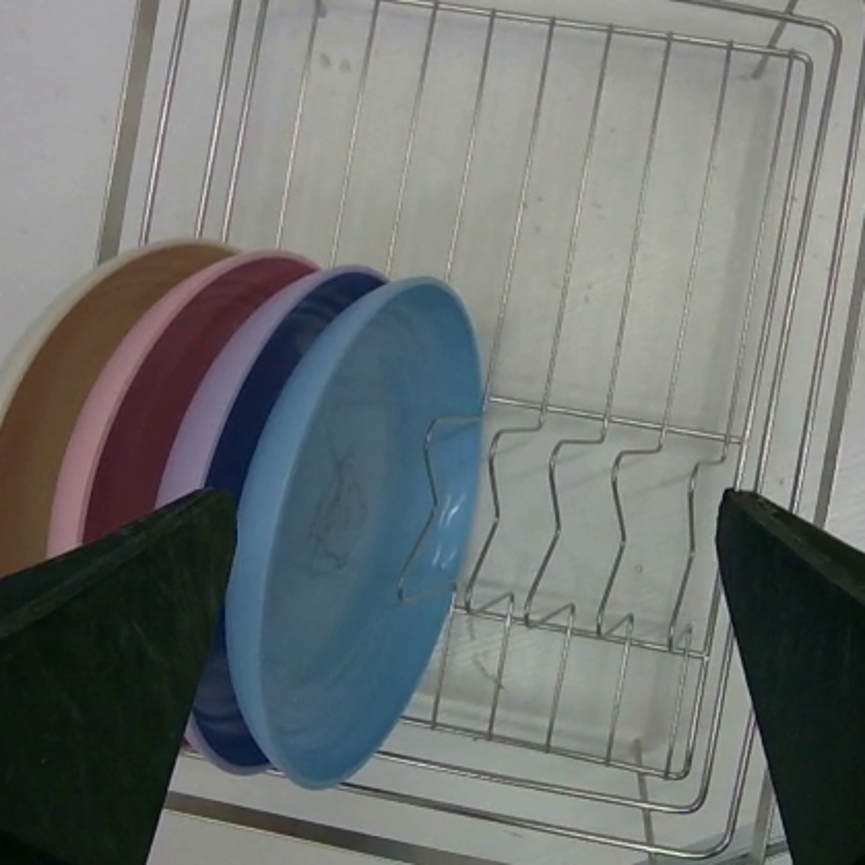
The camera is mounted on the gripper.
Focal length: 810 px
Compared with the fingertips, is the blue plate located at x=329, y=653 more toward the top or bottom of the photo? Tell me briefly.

The blue plate located at x=329, y=653 is nearer the bottom of the photo than the fingertips.

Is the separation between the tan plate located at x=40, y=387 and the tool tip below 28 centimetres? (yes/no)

yes

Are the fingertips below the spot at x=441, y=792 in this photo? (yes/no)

No.

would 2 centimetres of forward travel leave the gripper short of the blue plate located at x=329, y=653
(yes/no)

yes

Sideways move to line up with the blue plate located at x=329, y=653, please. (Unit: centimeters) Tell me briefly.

6.1 centimetres to the left, approximately.

